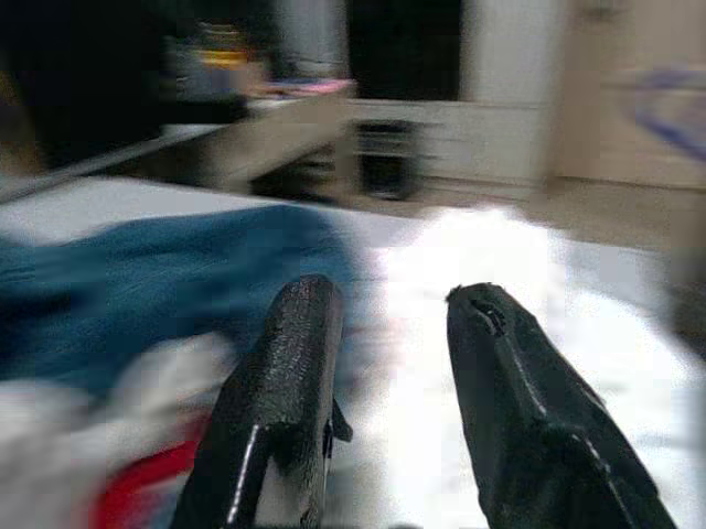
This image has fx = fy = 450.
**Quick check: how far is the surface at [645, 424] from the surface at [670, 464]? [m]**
0.022

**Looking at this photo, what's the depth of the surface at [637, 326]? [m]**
0.266

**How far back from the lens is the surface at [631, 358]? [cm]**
24.6

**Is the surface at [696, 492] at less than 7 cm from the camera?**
no

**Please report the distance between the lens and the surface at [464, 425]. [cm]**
8.5

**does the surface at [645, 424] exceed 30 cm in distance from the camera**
no

